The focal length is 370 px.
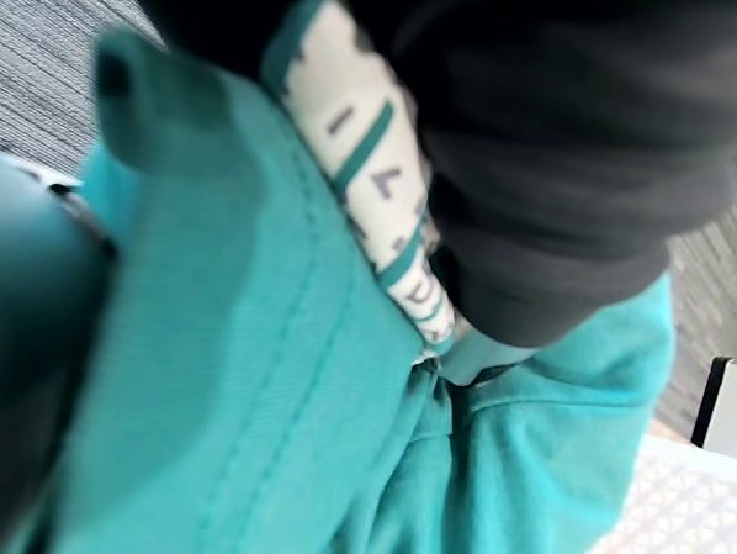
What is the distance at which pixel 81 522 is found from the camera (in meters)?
0.046

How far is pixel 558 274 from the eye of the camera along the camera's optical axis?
2.92 inches

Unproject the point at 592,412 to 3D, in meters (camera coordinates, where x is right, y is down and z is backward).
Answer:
(0.065, 0.039, -0.106)

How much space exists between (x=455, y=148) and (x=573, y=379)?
8.1 cm

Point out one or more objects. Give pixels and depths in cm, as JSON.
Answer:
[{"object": "white label", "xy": [377, 175], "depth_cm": 6.0}]

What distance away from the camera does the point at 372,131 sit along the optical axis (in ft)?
0.183

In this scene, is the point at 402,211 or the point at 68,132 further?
the point at 68,132

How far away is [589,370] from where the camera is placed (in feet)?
0.346

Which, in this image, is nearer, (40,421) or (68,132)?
(40,421)

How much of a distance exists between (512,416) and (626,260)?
0.054m

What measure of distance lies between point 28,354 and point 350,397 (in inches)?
2.03

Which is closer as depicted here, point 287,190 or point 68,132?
point 287,190

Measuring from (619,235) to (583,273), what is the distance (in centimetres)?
1.0

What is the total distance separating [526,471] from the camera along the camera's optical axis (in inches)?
4.09

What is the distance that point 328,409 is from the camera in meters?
0.072

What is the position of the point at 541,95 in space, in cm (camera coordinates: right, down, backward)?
(2.5, -2.6, -5.4)

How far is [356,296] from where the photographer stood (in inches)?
2.66

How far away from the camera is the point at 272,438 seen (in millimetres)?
64
